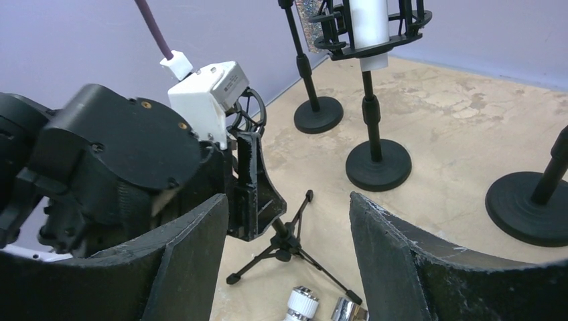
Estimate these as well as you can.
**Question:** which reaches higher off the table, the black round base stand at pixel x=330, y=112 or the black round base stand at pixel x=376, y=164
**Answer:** the black round base stand at pixel x=376, y=164

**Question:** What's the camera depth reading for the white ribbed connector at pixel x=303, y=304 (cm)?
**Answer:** 36.4 centimeters

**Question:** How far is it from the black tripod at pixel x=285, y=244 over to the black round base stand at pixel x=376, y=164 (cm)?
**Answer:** 21.0 centimeters

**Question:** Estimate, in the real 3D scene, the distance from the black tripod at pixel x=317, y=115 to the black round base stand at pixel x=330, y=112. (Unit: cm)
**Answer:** 2.9 centimeters

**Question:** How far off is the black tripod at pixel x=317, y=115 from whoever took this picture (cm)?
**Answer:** 62.6 centimeters

